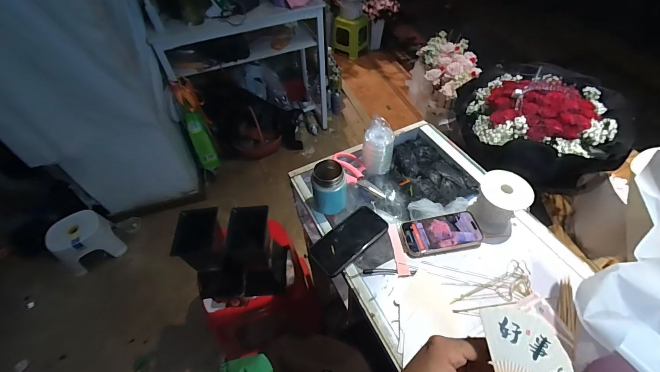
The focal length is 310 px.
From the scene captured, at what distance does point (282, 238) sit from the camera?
37.92 inches

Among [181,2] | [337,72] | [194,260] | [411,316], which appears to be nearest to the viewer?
[411,316]

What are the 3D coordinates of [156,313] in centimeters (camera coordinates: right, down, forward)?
(-70.2, 51.7, 124.0)

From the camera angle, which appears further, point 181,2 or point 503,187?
point 181,2

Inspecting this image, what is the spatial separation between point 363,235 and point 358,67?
7.581 ft

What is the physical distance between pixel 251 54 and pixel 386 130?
3.561 feet

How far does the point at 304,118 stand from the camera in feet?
6.24

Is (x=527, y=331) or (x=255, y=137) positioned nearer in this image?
(x=527, y=331)

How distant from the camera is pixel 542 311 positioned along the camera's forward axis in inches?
18.83

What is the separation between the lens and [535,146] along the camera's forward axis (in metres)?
0.85

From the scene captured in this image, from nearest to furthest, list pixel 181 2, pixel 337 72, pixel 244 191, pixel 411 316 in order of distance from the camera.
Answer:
pixel 411 316 → pixel 181 2 → pixel 244 191 → pixel 337 72

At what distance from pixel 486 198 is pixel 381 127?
10.04 inches

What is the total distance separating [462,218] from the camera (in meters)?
0.61

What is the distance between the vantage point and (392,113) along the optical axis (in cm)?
224.8

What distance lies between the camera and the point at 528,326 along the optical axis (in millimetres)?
260

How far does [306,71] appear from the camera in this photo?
194.8 centimetres

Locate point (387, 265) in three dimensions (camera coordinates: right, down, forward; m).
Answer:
(0.107, 0.148, 0.572)

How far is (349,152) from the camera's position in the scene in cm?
74.1

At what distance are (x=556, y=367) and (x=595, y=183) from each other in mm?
870

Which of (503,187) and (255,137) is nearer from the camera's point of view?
(503,187)

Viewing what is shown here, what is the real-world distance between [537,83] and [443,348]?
951mm

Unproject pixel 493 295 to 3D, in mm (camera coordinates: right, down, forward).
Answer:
(283, 188, 527)

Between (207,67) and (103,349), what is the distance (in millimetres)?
1264
